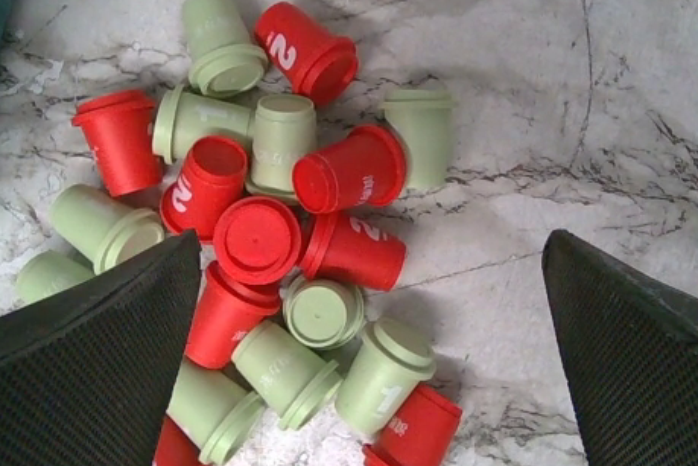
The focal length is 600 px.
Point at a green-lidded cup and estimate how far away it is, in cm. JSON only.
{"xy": [396, 358], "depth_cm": 24.9}
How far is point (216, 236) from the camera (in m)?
0.25
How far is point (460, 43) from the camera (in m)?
0.29
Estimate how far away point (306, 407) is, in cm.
24.9
